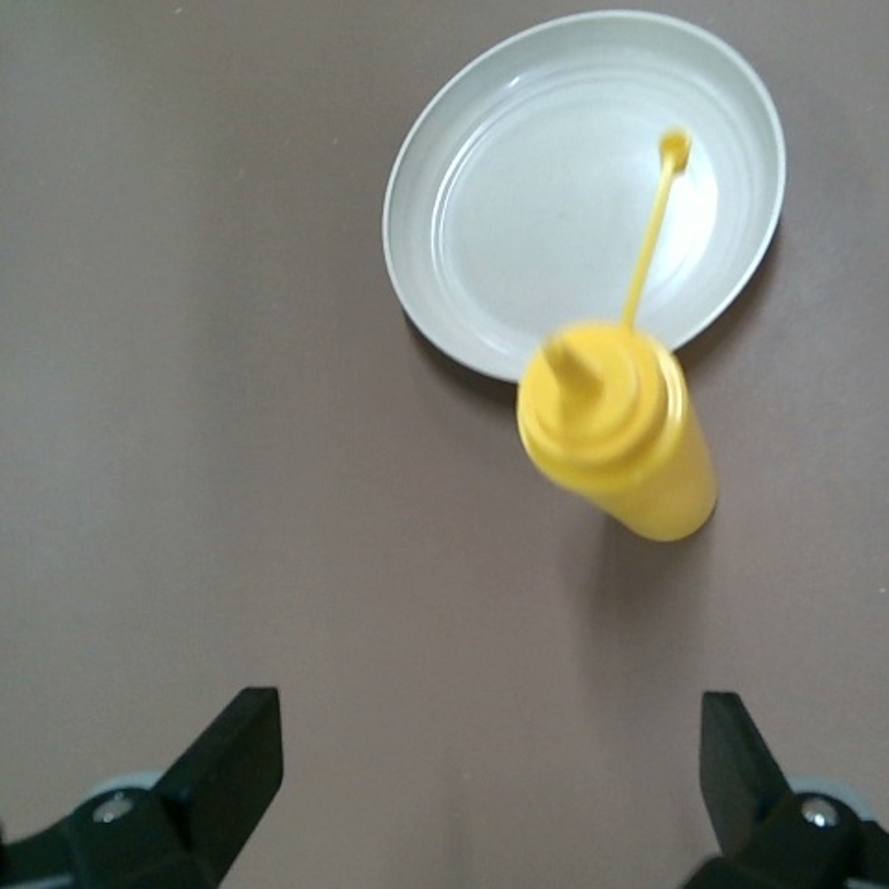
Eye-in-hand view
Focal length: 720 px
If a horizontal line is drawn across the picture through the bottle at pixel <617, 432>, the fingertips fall below it.
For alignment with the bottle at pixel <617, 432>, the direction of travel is right.
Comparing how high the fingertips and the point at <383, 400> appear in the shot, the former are lower.
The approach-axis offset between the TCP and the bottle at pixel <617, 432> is 2.7 cm.
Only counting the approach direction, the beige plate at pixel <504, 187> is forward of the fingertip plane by 23.6 cm.
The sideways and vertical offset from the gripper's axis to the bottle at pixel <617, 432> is 3.0 cm to the right and 6.1 cm up.
